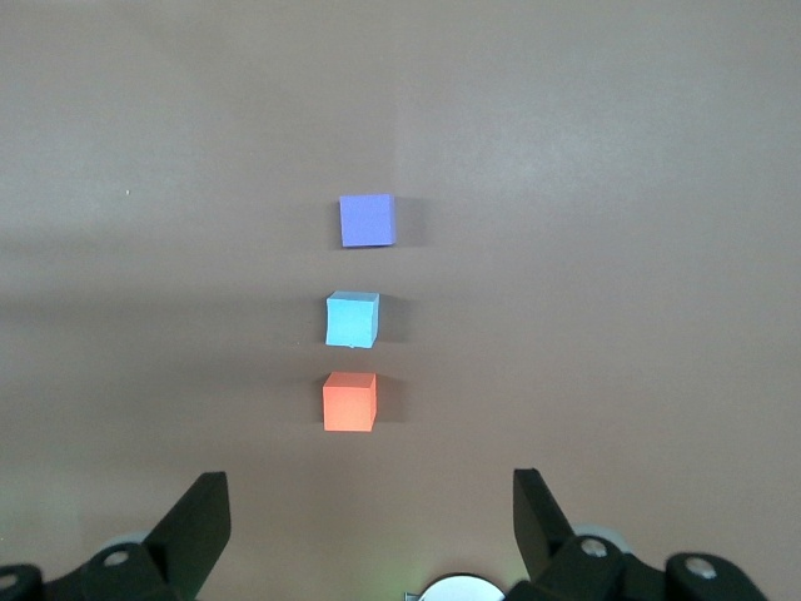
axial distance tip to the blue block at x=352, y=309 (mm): 439
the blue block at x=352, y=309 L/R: left
